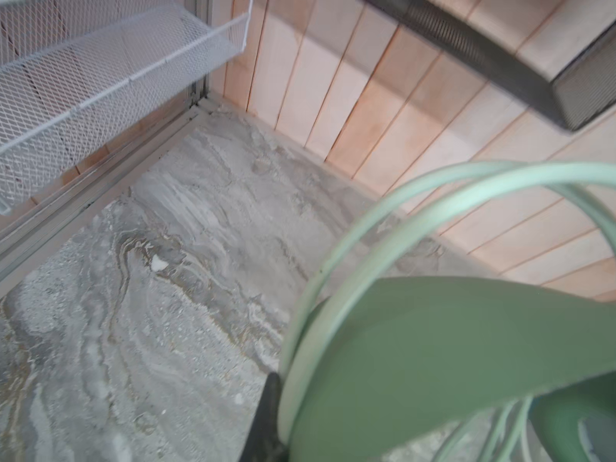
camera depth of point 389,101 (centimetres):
43.1
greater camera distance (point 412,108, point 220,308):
point 412,108
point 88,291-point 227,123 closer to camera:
point 88,291
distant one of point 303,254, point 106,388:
point 303,254
